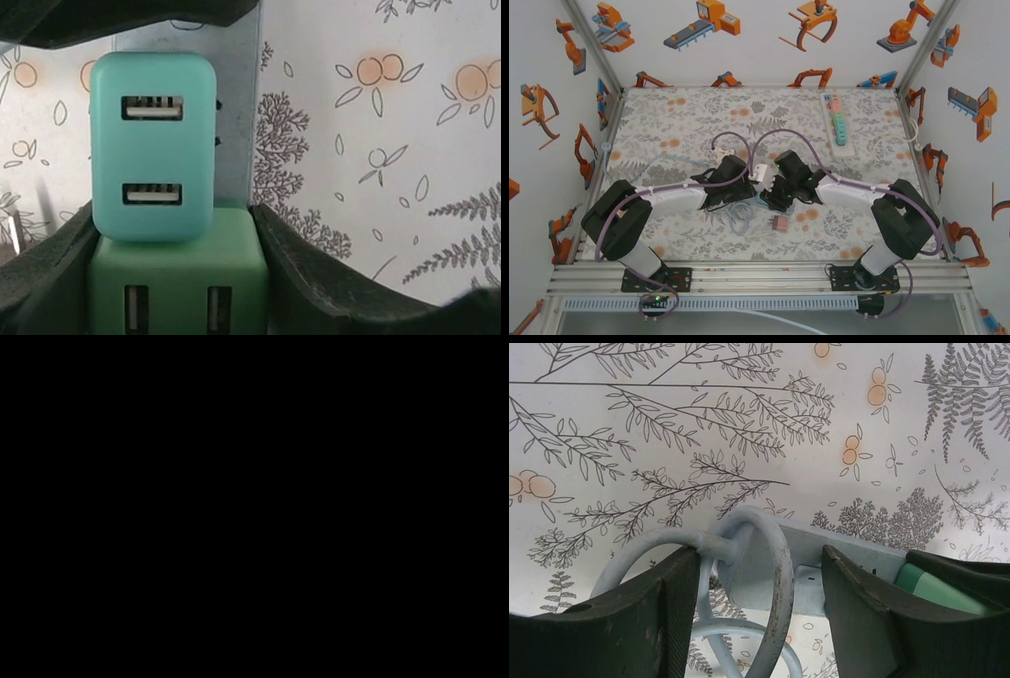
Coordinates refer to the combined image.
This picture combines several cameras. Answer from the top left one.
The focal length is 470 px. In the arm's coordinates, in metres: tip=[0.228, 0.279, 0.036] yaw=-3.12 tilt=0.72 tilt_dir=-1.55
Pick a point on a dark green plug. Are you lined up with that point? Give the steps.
Dark green plug: pixel (176, 299)
Where the gripper would land if lowered vertically: (182, 210)
Gap right in the picture ~ -0.001 m
Gap up in the picture ~ -0.006 m
Picture right, in the arm's axes = (cos(yaw), sin(yaw)) = (cos(-3.12), sin(-3.12)) = (-1.000, -0.022)
Picture up, in the arm's axes = (-sin(yaw), cos(yaw)) = (0.022, -1.000)
Move = gap right * picture right + gap up * picture up = -0.001 * (-1.000, -0.022) + (-0.006) * (0.022, -1.000) = (0.001, 0.006) m
Goal = tip + move = (0.228, 0.279) + (0.001, 0.006) = (0.229, 0.285) m
Distance to move = sqrt(0.001**2 + 0.006**2) = 0.006 m
Lined up (within 0.02 m)? 0.006 < 0.02, so yes
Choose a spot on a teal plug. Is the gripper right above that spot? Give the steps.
Teal plug: pixel (153, 146)
Where the gripper would land if lowered vertically: (182, 210)
Gap right in the picture ~ -0.005 m
Gap up in the picture ~ 0.027 m
Picture right, in the arm's axes = (cos(yaw), sin(yaw)) = (cos(-3.12), sin(-3.12)) = (-1.000, -0.022)
Picture up, in the arm's axes = (-sin(yaw), cos(yaw)) = (0.022, -1.000)
Move = gap right * picture right + gap up * picture up = -0.005 * (-1.000, -0.022) + 0.027 * (0.022, -1.000) = (0.006, -0.027) m
Goal = tip + move = (0.228, 0.279) + (0.006, -0.027) = (0.234, 0.252) m
Distance to move = sqrt(0.006**2 + (-0.027)**2) = 0.028 m
Lined up (within 0.02 m)? 0.028 >= 0.02, so no
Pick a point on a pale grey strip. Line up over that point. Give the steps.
Pale grey strip: pixel (241, 165)
Where the gripper would land if lowered vertically: (182, 210)
Gap right in the picture ~ 0.017 m
Gap up in the picture ~ 0.016 m
Picture right, in the arm's axes = (cos(yaw), sin(yaw)) = (cos(-3.12), sin(-3.12)) = (-1.000, -0.022)
Picture up, in the arm's axes = (-sin(yaw), cos(yaw)) = (0.022, -1.000)
Move = gap right * picture right + gap up * picture up = 0.017 * (-1.000, -0.022) + 0.016 * (0.022, -1.000) = (-0.017, -0.016) m
Goal = tip + move = (0.228, 0.279) + (-0.017, -0.016) = (0.211, 0.263) m
Distance to move = sqrt((-0.017)**2 + (-0.016)**2) = 0.023 m
Lined up before moving (within 0.02 m)? 0.023 >= 0.02, so no
